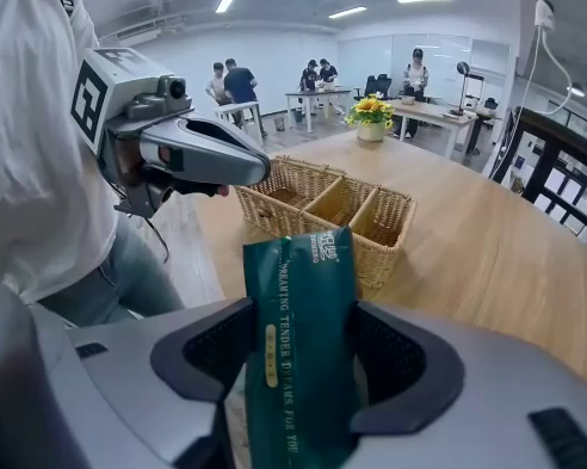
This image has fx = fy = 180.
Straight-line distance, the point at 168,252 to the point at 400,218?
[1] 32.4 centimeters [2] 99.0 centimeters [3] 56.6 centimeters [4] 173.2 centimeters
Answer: 4
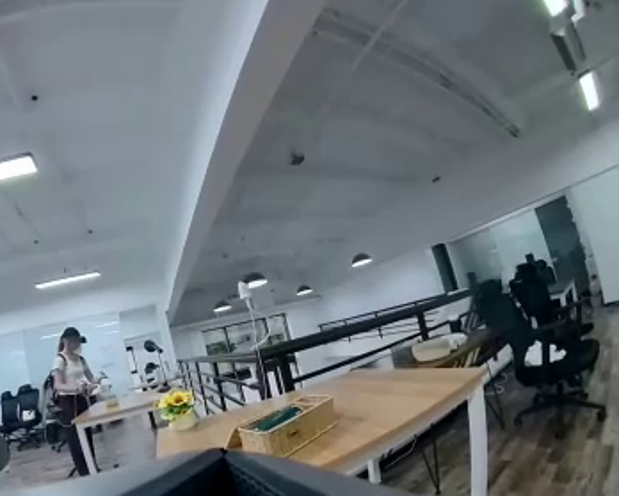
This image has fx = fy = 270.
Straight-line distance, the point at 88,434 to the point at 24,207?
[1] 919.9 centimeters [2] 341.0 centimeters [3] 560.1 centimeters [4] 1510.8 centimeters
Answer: 2
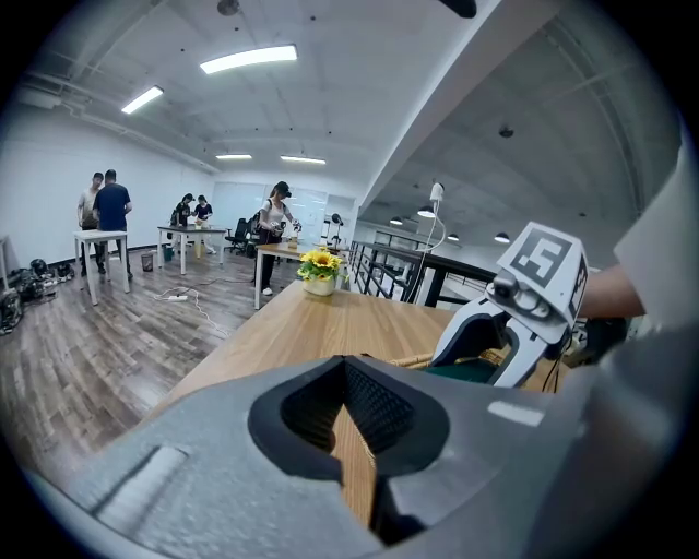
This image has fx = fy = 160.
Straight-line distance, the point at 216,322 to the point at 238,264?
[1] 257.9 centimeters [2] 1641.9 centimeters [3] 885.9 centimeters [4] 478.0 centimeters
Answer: 1
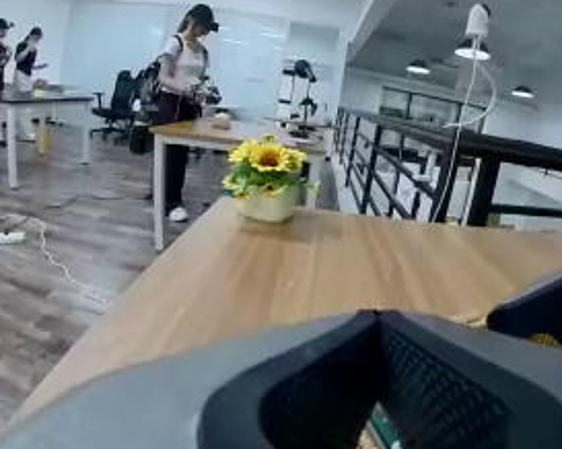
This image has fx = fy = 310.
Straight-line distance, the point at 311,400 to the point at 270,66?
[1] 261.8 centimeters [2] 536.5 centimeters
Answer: 2
